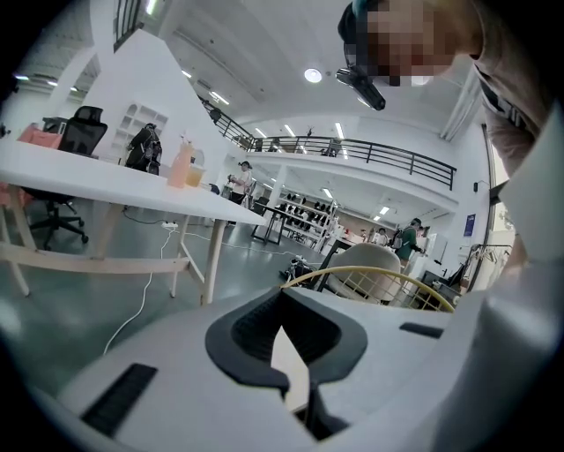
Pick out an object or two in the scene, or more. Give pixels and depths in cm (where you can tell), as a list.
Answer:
- railed gallery (387,158): 330.6 cm
- black office chair (79,137)

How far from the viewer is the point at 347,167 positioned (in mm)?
3689

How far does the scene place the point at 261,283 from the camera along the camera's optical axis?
4.534 feet

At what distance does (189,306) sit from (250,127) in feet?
25.091

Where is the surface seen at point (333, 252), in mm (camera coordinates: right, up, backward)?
(427, -245, -1030)

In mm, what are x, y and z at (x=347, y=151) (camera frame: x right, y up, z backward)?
(2295, 2477, -3994)

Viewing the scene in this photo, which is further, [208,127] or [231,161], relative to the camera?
[231,161]

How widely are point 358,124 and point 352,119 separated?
282mm

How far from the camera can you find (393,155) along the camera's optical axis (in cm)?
324.5

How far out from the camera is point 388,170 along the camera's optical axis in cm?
304.8

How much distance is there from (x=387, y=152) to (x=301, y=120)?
11.701 feet

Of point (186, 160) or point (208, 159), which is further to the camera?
point (208, 159)

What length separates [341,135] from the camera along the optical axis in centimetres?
447.3

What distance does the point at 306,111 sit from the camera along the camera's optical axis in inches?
171.58

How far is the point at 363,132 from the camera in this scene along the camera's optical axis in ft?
12.619

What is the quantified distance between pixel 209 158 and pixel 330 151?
4000 millimetres

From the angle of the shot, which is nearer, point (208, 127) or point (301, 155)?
point (208, 127)

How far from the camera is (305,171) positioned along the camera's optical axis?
4.787 m
